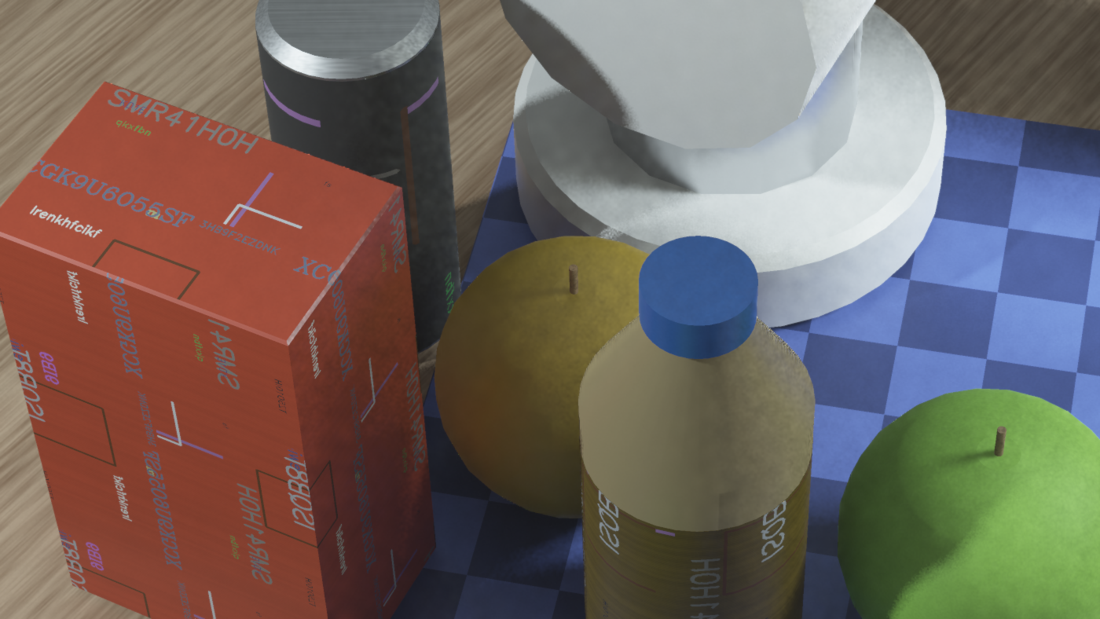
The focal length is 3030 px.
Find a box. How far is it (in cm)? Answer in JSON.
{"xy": [218, 368], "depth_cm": 77.3}
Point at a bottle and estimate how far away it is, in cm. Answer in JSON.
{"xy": [695, 450], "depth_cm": 77.3}
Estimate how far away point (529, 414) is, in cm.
85.8
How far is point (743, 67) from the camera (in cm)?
86.9
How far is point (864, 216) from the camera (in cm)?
94.0
